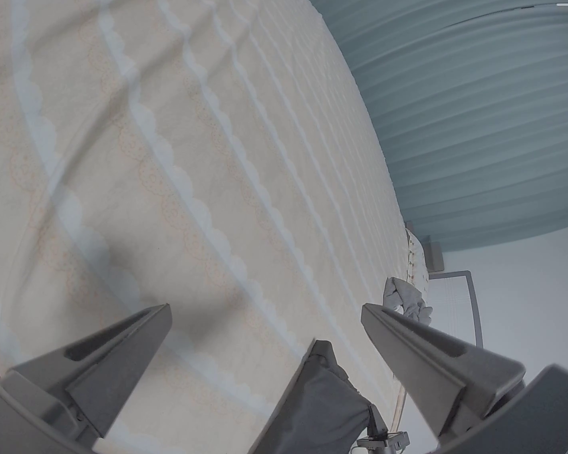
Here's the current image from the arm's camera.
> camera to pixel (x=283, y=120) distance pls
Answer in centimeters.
It's roughly 26.9 cm from the lens.
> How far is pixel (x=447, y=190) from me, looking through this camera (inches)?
The depth is 53.8 in.
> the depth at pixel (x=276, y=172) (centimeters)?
Approximately 23.8 cm.
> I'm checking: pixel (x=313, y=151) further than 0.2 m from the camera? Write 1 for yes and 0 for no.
1
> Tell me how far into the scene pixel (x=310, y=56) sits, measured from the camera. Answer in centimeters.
Depth: 43.9 cm.
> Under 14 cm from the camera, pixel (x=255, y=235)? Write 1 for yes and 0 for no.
0
